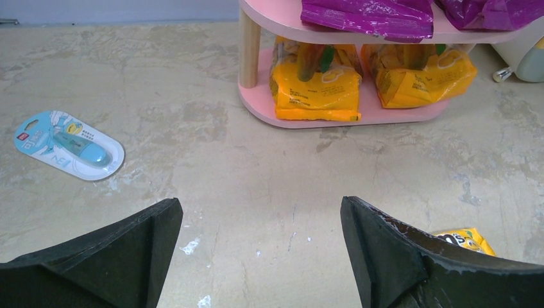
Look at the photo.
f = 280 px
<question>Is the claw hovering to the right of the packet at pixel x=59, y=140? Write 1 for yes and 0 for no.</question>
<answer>1</answer>
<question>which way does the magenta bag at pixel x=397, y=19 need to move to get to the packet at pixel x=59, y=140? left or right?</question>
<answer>Left</answer>
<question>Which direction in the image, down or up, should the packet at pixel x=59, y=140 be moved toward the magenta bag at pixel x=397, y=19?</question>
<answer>Up</answer>
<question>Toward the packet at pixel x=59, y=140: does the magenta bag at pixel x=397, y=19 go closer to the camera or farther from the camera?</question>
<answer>Farther</answer>
